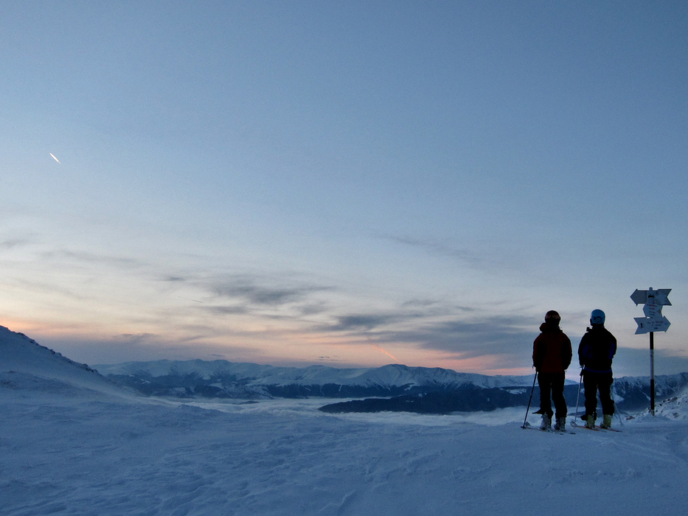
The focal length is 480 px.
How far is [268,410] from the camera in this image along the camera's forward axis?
42.9 ft

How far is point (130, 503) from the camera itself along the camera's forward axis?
5.43m

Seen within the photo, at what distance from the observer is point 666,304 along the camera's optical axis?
1480 cm

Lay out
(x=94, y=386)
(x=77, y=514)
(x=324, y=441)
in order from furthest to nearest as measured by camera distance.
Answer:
1. (x=94, y=386)
2. (x=324, y=441)
3. (x=77, y=514)

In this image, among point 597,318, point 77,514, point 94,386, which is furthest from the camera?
point 94,386

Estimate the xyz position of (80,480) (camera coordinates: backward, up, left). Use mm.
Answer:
(-6268, -2789, 3263)

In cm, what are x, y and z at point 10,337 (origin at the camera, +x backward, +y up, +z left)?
(-2470, -389, 1611)

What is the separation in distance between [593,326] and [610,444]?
317 centimetres

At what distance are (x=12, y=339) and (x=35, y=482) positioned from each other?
22249 mm

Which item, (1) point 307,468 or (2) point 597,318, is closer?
(1) point 307,468

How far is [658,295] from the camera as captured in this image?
14990 mm

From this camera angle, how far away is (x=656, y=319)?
48.8 feet

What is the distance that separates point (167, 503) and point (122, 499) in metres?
0.57

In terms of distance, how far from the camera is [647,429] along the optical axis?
956cm

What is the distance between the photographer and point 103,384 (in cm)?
2282

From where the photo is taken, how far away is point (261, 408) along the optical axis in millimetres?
13601

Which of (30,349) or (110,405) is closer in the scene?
(110,405)

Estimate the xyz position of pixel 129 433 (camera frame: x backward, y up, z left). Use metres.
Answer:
(-9.00, -3.17, 3.84)

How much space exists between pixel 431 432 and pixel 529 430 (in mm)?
1909

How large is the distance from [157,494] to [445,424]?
258 inches

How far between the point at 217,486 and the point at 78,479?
73.1 inches

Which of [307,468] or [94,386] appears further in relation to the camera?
[94,386]

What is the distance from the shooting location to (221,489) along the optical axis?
5.78 m
